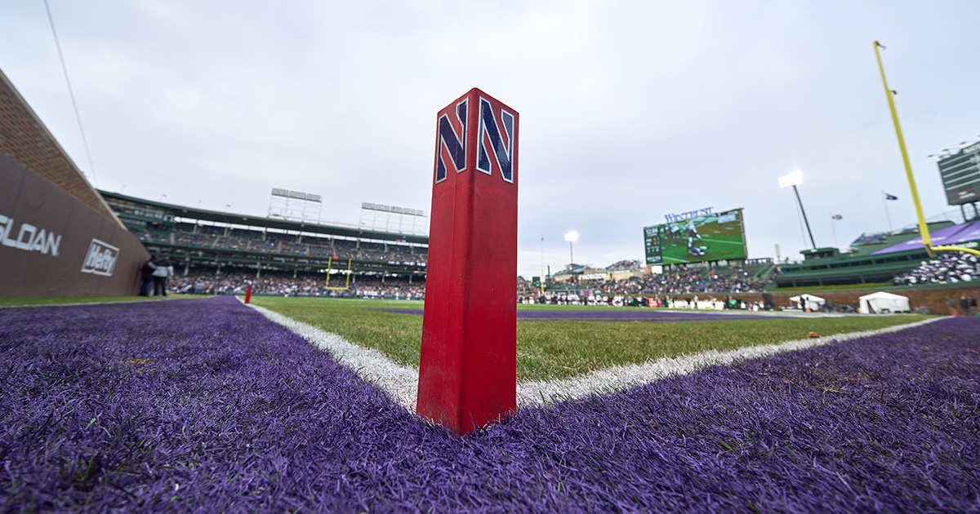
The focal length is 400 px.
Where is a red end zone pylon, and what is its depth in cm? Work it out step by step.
Position in the image: (470, 268)
Edges: (465, 432), (479, 91)
Apparent span = sqrt((479 - 465)^2 + (432 - 91)^2) = 341 px
Actual span ≈ 45.7 cm
Distance = focal length * actual span / apparent span = 400 * 45.7 / 341 = 53.6 cm
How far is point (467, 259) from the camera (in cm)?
52.2
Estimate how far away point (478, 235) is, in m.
0.529
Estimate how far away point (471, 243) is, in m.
0.523
